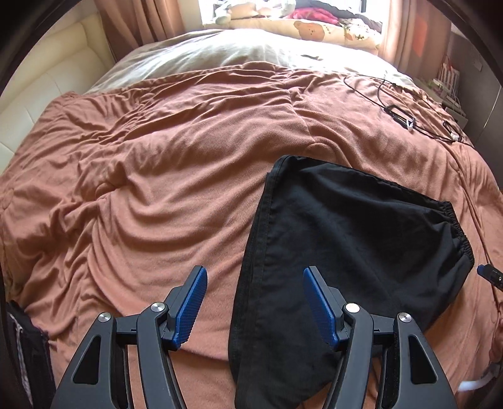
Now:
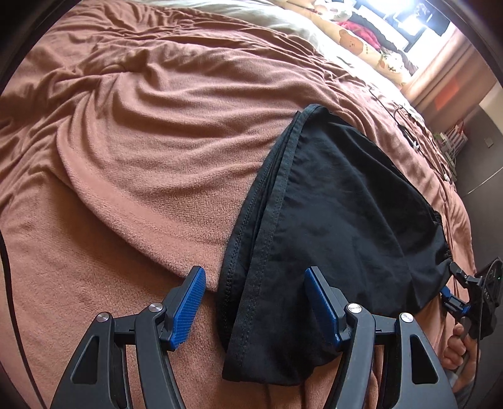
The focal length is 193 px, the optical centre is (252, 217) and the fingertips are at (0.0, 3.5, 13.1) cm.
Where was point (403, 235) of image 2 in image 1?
[399, 262]
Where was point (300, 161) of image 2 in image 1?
[274, 239]
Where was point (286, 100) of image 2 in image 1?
[254, 163]
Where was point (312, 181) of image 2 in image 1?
[289, 254]
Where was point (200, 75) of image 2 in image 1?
[173, 172]
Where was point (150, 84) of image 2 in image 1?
[138, 199]
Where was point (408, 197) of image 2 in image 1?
[399, 220]
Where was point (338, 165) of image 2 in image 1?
[314, 224]
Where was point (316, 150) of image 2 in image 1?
[291, 214]
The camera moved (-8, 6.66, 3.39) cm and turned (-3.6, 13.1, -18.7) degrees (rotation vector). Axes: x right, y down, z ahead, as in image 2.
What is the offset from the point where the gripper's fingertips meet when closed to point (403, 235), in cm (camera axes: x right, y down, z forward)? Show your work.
In image 1: (399, 262)
Lens distortion: too large to triangulate
Estimated depth ~ 17.9 cm
Right of the camera ~ 18.1 cm
Down from the camera ~ 2.1 cm
Offset = (right, down, depth) - fingertips = (18.1, 2.1, 17.9) - (0.0, 3.5, 13.1) = (18.1, -1.4, 4.8) cm
Between the fingers? no
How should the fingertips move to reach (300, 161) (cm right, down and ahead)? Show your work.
In image 1: (274, 239)
Lens distortion: small
Without the rotation = (274, 239) rotated by (3.6, -13.1, 18.7) degrees = (224, 226)
Disparity in x = 224 - 300 = -76 px
Pixels from centre = 224 - 252 = -28 px
Depth = (focal length * move right - pixels from centre * move ahead) / disparity = (193 * (-8) - (-28) * 3.39) / (-76) = (-1544 - (-94.92)) / (-76) = -1449.08 / (-76) = 19.1 cm
Right of the camera ~ 4.9 cm
Down from the camera ~ -5.8 cm
Offset = (right, down, depth) - fingertips = (4.9, -5.8, 19.1) - (0.0, 3.5, 13.1) = (4.9, -9.3, 6.0) cm
Between the fingers? no
